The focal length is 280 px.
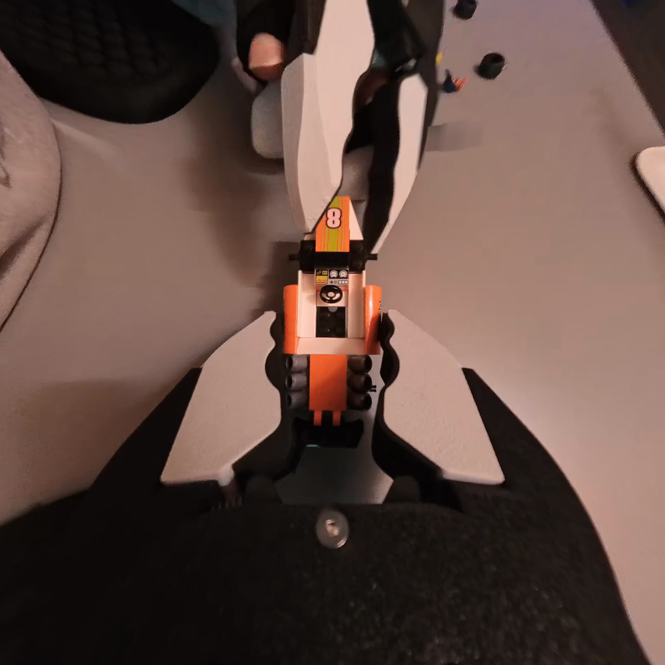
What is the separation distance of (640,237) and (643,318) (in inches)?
2.99

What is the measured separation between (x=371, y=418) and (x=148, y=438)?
11.4 cm

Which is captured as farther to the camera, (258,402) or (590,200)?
(590,200)

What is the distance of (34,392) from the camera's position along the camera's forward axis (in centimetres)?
14.1

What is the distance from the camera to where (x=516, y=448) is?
0.067m

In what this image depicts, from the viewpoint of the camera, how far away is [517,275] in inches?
7.89

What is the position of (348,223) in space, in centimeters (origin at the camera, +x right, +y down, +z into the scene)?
(0.8, -5.3, 13.6)

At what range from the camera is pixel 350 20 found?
10.3 centimetres

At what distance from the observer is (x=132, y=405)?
145mm

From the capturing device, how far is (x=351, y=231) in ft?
0.464

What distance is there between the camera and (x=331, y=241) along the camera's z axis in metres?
0.134

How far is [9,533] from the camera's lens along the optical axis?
0.364 ft

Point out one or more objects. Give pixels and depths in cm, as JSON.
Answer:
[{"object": "grey exhaust pipes", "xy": [296, 381], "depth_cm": 12.0}]

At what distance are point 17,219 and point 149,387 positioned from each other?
0.118 meters

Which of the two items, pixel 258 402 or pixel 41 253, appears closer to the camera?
pixel 258 402

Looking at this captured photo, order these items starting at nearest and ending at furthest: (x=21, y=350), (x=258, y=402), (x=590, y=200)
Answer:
(x=258, y=402), (x=21, y=350), (x=590, y=200)

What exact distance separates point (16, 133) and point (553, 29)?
50.2cm

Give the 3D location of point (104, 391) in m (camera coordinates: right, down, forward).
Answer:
(-0.119, 0.031, 0.146)
